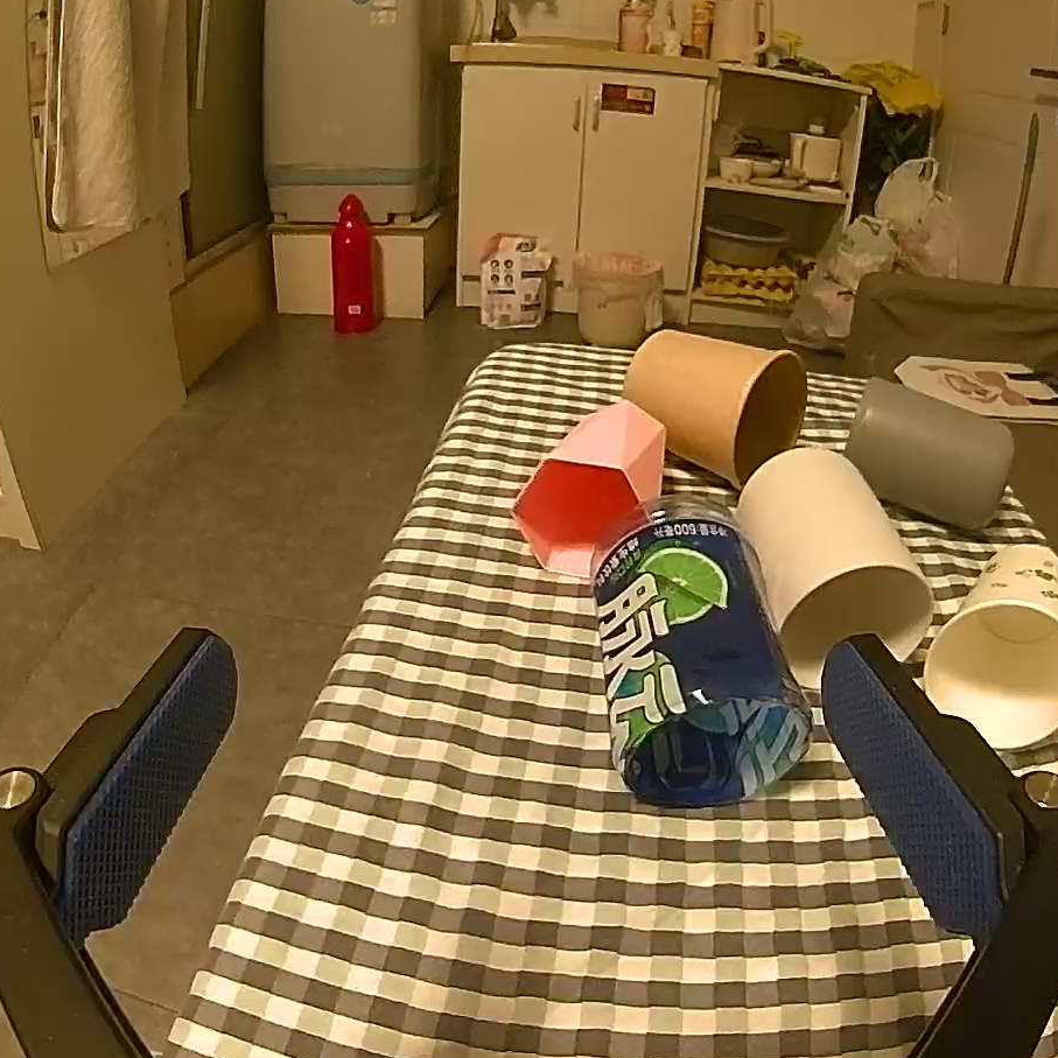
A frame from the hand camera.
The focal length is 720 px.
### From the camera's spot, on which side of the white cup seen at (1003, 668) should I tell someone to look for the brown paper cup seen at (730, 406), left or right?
Left.

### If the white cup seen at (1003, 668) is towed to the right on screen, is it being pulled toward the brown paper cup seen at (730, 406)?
No.

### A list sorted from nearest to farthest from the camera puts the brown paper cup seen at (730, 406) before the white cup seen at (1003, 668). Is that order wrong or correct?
Wrong.

